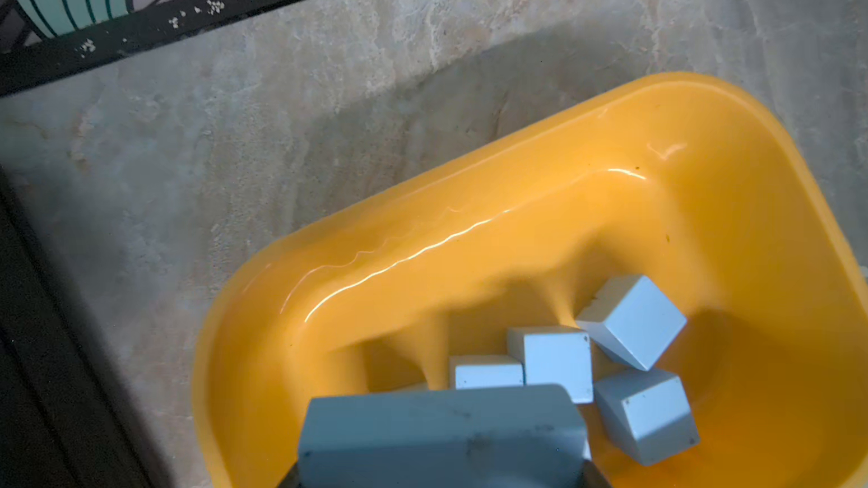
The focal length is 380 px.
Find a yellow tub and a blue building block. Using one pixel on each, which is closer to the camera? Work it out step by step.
Yellow tub: at (659, 182), depth: about 21.0 cm
Blue building block: at (458, 459), depth: about 8.0 cm
Depths: 8.0 < 21.0
Closer to the camera: blue building block
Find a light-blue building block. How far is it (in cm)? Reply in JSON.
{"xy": [633, 322], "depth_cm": 17.4}
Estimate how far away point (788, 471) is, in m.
0.150
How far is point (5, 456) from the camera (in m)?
0.128
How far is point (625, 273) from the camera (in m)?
0.205
